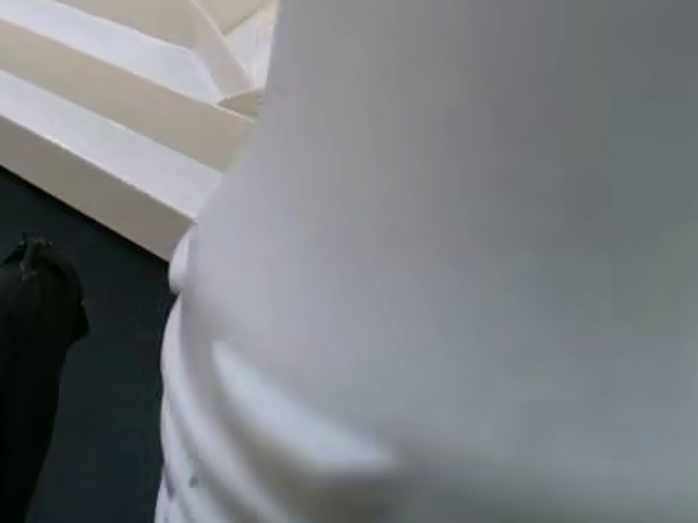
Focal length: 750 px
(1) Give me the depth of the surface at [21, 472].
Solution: Around 7.6cm.
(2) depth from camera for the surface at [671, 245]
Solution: Around 7.8cm.
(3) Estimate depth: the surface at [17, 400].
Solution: Around 7.6cm.
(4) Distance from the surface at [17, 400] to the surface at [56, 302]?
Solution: Around 1.7cm.
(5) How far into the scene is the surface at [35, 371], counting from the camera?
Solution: Around 8.2cm.
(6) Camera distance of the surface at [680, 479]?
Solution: Around 7.8cm.
